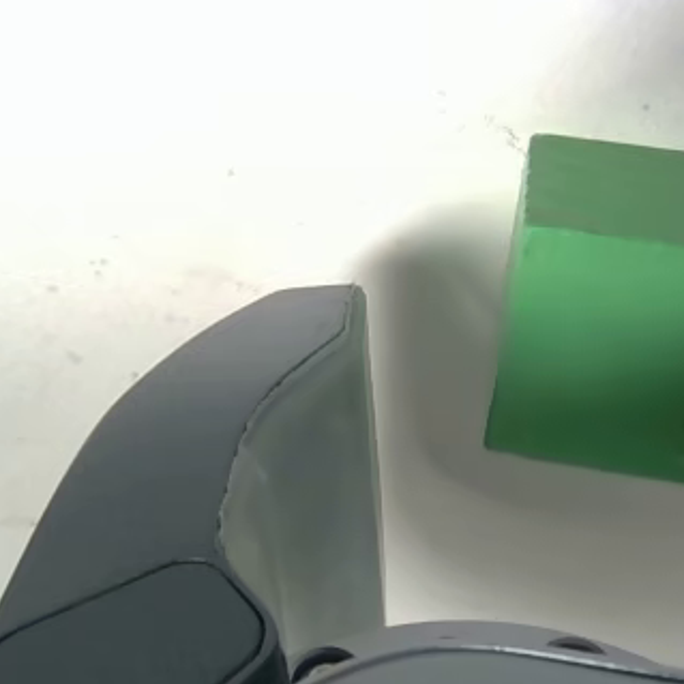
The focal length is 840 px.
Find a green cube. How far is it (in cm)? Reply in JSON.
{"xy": [663, 273], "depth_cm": 11.3}
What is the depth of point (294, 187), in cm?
16.0
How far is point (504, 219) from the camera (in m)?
0.155
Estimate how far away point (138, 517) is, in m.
0.081
